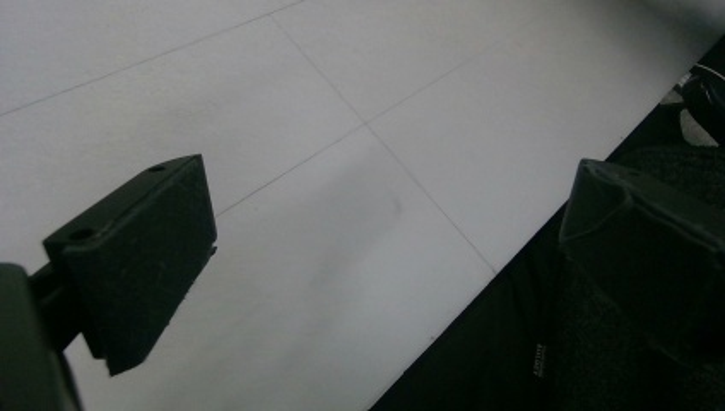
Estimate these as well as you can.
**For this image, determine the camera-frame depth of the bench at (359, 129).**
20.7 centimetres

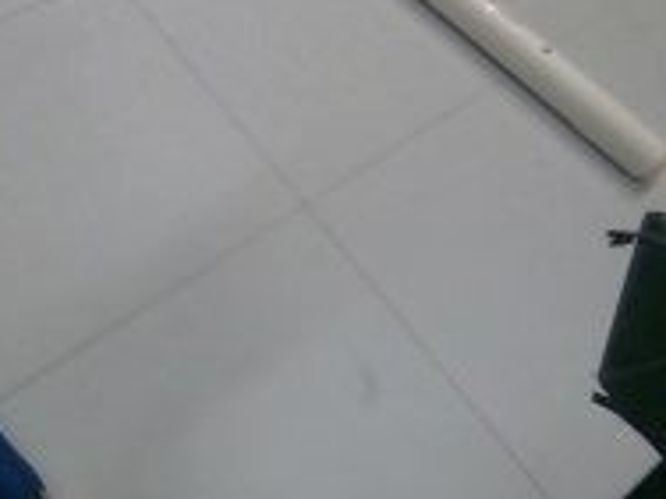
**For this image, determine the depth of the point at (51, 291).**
17.7 centimetres

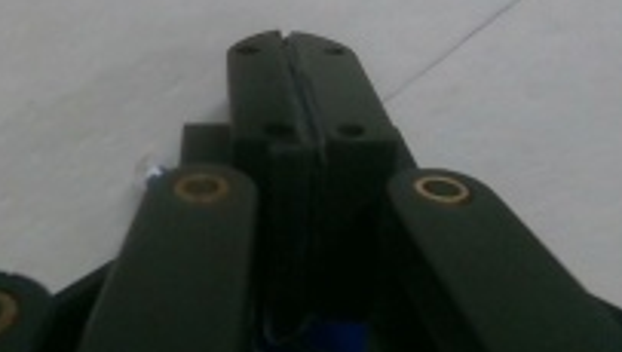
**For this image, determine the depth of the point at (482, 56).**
11.7 centimetres

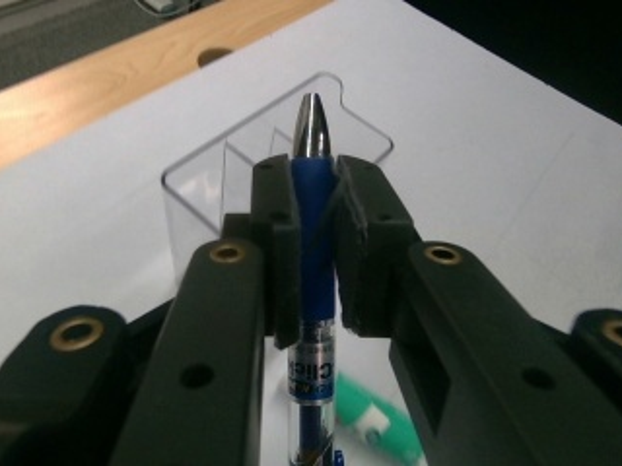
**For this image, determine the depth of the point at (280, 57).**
42.2 centimetres

